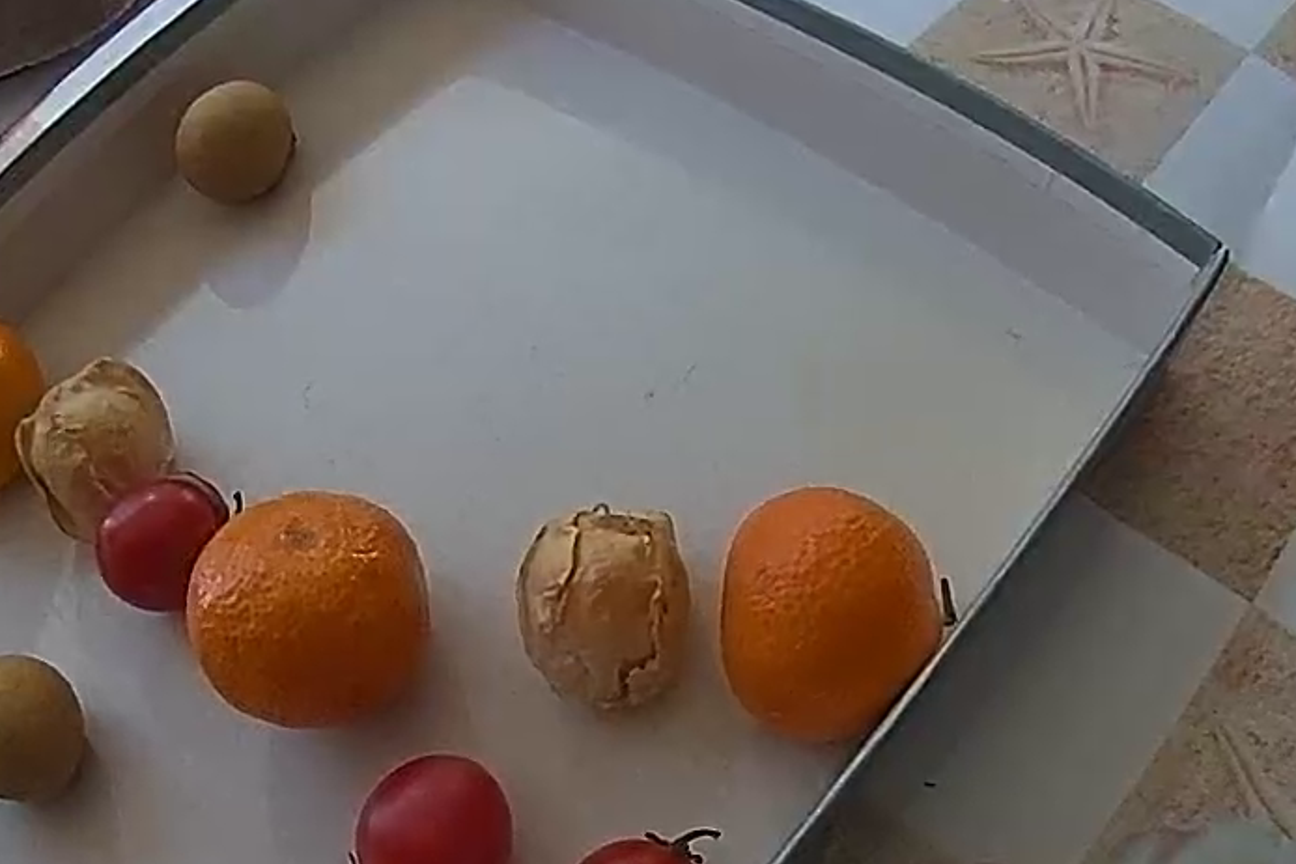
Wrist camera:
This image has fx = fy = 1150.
Were the photo reflected across its horizontal midline, where would the large orange at (310, 598) end up, right or left? -> Left.
If a vertical crop line were drawn between the large orange at (310, 598) and the wrinkled tan fruit at (600, 590), which side, left or right, should you keep to retain the wrinkled tan fruit at (600, 590)? -> Right.
